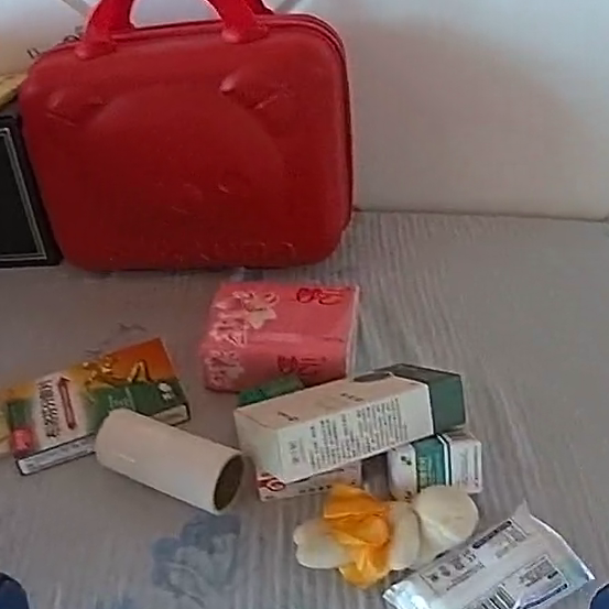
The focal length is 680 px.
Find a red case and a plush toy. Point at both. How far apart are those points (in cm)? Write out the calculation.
Red case: at (178, 145), depth ≈ 54.5 cm
Plush toy: at (368, 537), depth ≈ 40.3 cm
Offset in the image plane ≈ 33.0 cm
Depth offset = 54.5 − 40.3 = 14.2 cm
Distance = √(offset in the image plane² + depth offset²) = √(33.0² + 14.2²) = 35.9 cm
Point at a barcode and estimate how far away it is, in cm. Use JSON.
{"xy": [497, 607], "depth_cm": 37.6}
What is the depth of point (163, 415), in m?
0.516
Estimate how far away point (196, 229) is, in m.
0.606
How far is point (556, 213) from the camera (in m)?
0.737
